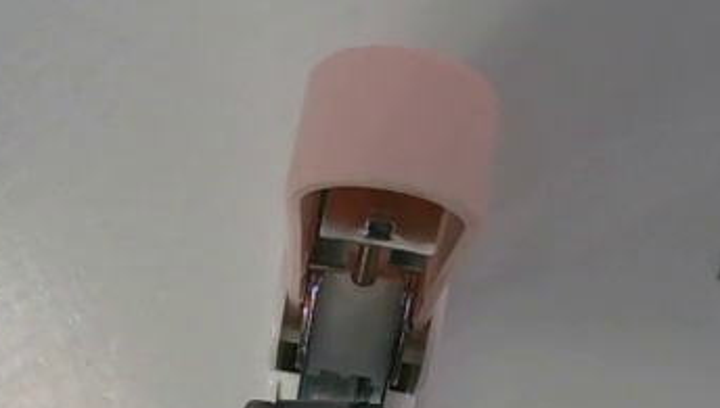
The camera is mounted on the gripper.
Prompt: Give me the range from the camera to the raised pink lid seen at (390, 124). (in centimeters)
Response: 9.3 cm.

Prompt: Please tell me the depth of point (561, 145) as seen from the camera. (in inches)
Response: 6.3 in.

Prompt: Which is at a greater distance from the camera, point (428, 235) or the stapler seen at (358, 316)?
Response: The stapler seen at (358, 316).

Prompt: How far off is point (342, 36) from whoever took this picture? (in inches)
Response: 6.2 in.

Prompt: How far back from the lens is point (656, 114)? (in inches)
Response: 6.2 in.

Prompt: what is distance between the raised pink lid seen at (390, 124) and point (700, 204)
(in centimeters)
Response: 8.9 cm.

